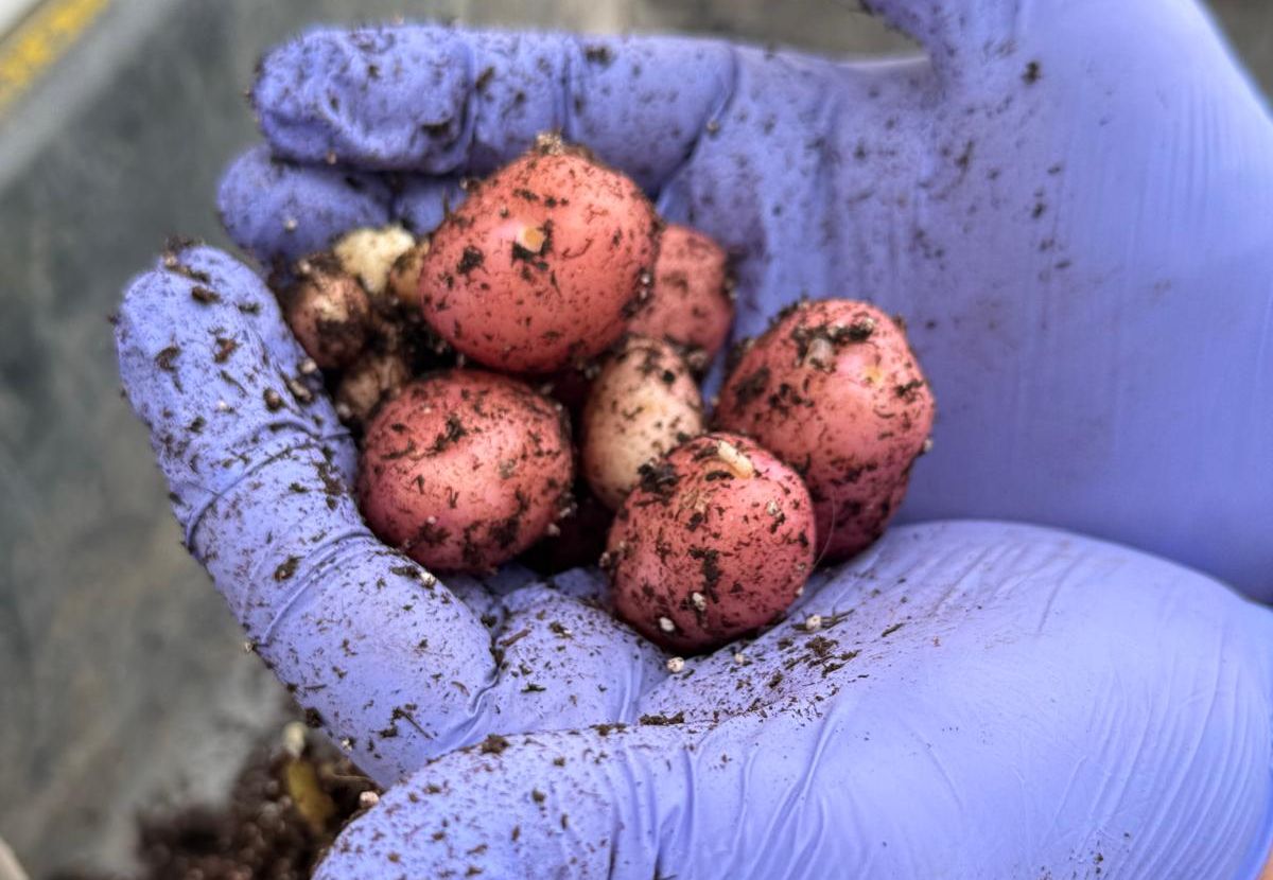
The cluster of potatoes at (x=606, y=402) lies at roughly 0.208 m from the camera.
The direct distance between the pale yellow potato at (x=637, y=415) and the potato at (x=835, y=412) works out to 0.029 m.
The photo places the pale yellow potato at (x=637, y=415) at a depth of 0.205 m.
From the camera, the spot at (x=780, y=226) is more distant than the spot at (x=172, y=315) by 0.052 m.
